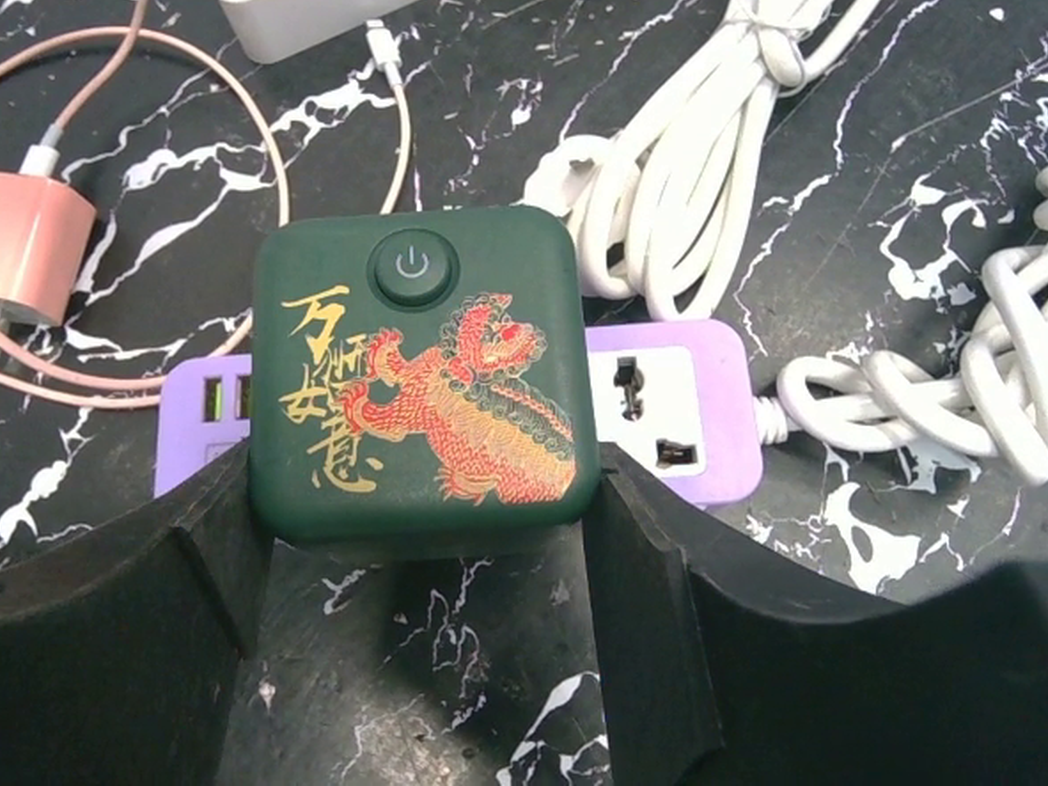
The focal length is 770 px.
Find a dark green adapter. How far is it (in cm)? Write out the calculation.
Position in the image: (424, 458)
Edge pixels: (252, 396), (588, 374)
Span in pixels = sqrt((588 - 252)^2 + (396 - 374)^2) = 337 px
True span: about 5.5 cm
Depth = focal length * true span / span in pixels = 770 * 5.5 / 337 = 12.6 cm
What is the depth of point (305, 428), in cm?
12.2
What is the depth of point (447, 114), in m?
0.264
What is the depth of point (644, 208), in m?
0.208
